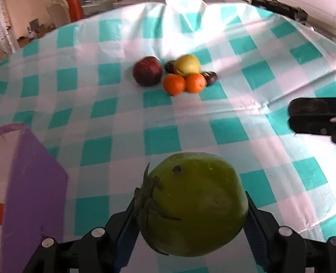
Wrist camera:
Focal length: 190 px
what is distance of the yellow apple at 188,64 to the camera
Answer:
36.5cm
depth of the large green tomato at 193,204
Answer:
7.5cm
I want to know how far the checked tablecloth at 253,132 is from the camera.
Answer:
29.8cm
